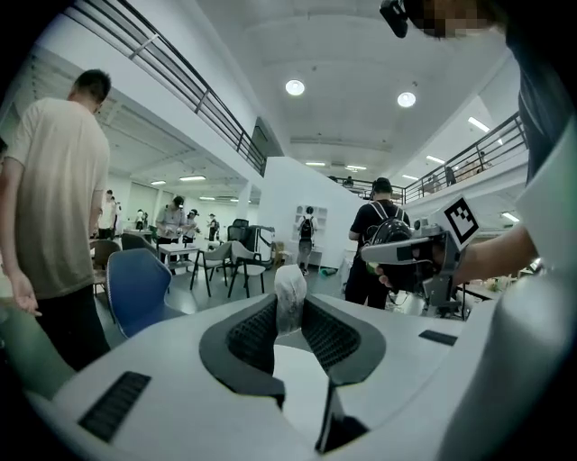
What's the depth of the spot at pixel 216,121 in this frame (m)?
2.615 metres
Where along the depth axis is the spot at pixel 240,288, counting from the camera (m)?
2.314 metres
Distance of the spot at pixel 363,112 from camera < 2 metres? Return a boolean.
False
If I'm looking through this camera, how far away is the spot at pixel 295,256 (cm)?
442.9 centimetres
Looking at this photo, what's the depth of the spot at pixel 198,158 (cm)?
303.3 centimetres
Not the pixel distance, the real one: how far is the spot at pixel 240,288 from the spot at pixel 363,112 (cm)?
743.9 centimetres
